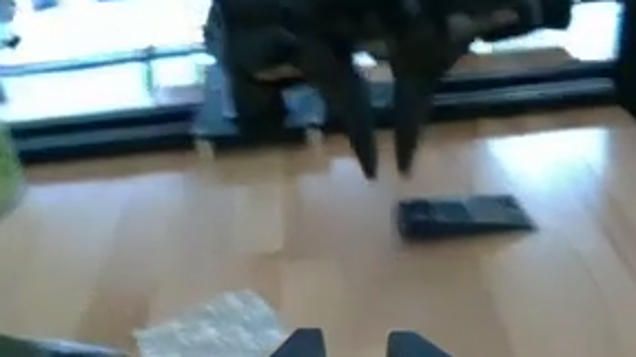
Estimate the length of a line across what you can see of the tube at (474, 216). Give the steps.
True size: about 10.0 cm
Edges: (397, 220), (525, 214)
Size in pixels = sqrt((525 - 397)^2 + (220 - 214)^2) = 128 px
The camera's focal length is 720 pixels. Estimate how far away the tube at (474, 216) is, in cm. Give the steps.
Distance from the camera = focal length * true size / size in pixels = 720 * 10.0 / 128 = 56.2 cm
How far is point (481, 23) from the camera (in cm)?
40.3
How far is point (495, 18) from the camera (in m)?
0.397
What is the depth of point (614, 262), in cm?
49.3
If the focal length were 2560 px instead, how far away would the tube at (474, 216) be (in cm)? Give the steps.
Distance from the camera = focal length * true size / size in pixels = 2560 * 10.0 / 128 = 200.0 cm
